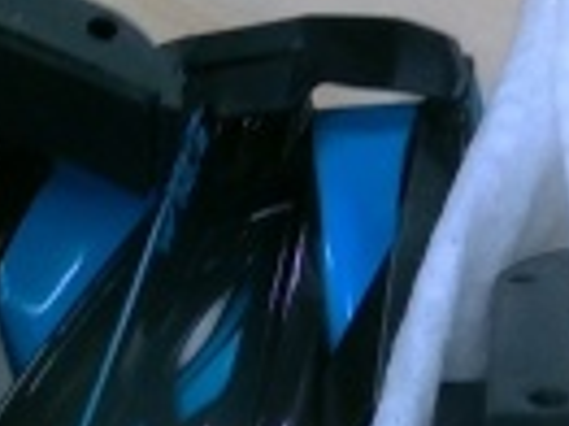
(1) Tell me how far into the scene point x=349, y=249 sits, measured from the camera. (Unit: cm)
Solution: roughly 9.3 cm
(2) Estimate depth: the car @ x=162, y=410. (Unit: cm)
Solution: roughly 10.8 cm
(3) From this vantage point, how far off is point x=149, y=163, in cm?
Solution: roughly 12.1 cm
(4) Camera-to-point x=254, y=367 range, in cm?
Solution: roughly 10.2 cm
(5) Find the real distance, not the image one, between the car @ x=162, y=410 and point x=254, y=367. (Unit: cm)
Solution: roughly 1.2 cm
(6) So how far away from us is point x=471, y=215 in this picture, in cm?
Solution: roughly 8.8 cm
(7) What's the distance between point x=188, y=362 and point x=149, y=163, in cm?
Solution: roughly 2.5 cm
(8) What's the distance from my viewpoint to point x=471, y=10, in cm?
Solution: roughly 16.1 cm
